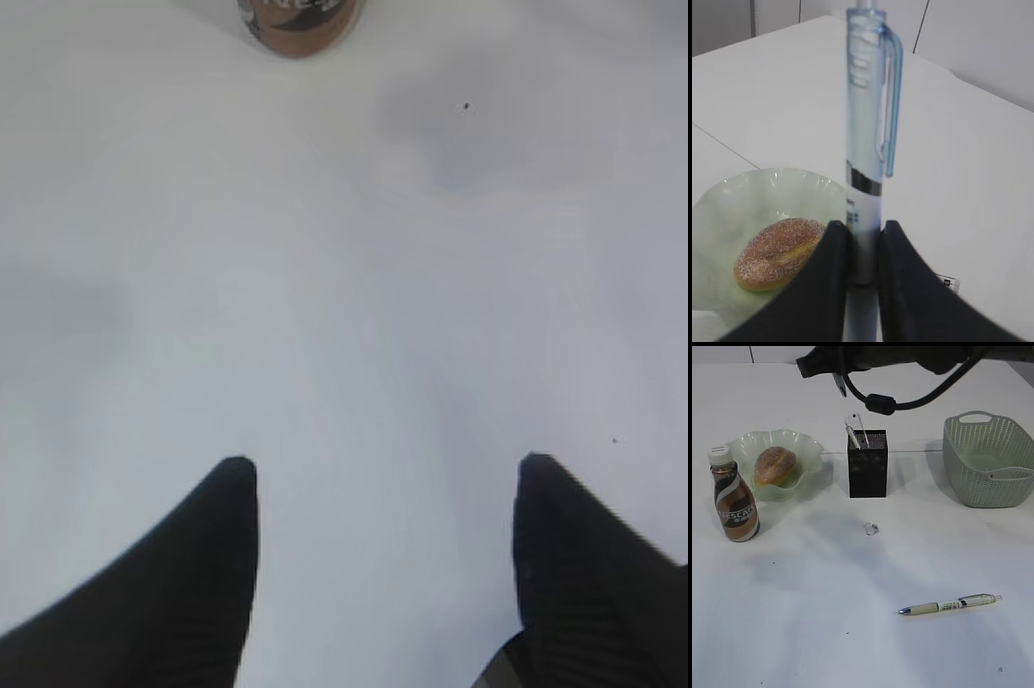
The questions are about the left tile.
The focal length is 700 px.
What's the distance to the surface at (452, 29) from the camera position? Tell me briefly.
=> I'd estimate 348mm.
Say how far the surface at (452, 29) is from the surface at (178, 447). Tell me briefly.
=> Close to 247mm.
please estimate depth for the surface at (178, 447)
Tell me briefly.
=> 346mm.
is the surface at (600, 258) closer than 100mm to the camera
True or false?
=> False
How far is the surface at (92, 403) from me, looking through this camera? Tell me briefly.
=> Maybe 346mm.
